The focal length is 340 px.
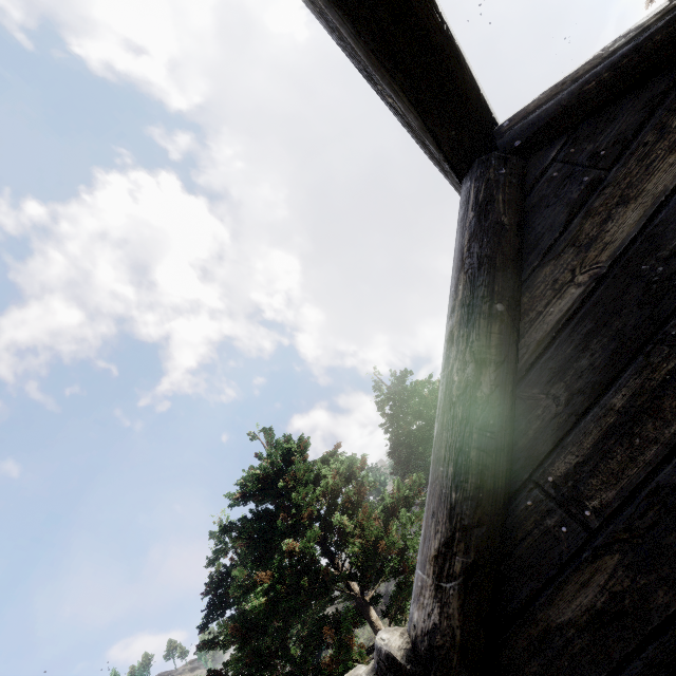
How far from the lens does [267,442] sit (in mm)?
10289

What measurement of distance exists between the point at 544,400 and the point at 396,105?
5.66ft

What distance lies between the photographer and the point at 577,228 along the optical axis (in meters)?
1.76

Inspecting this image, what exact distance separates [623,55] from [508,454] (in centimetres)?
211

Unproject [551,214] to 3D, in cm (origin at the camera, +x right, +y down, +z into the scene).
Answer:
(117, -68, 186)

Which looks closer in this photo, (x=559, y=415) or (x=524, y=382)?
(x=559, y=415)

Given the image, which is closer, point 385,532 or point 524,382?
point 524,382

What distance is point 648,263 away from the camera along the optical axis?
1540 millimetres

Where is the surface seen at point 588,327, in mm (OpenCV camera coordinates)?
(1200, -48, 1616)

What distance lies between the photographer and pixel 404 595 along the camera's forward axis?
6746mm

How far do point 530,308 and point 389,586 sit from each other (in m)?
46.7

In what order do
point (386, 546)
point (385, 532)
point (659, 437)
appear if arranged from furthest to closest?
point (385, 532) > point (386, 546) > point (659, 437)

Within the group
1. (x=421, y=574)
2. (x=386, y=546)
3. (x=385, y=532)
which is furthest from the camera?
(x=385, y=532)

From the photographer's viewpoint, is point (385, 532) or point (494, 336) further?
point (385, 532)

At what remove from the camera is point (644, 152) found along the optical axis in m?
1.66

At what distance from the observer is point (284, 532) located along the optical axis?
7.06 meters

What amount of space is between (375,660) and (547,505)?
1.07m

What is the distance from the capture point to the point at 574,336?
1646mm

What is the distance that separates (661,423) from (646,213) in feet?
3.16

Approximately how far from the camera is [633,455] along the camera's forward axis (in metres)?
1.41

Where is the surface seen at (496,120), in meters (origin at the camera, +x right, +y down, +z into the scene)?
(0.99, -1.36, 2.11)

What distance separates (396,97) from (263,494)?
9535 millimetres

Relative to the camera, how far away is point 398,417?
17266 mm
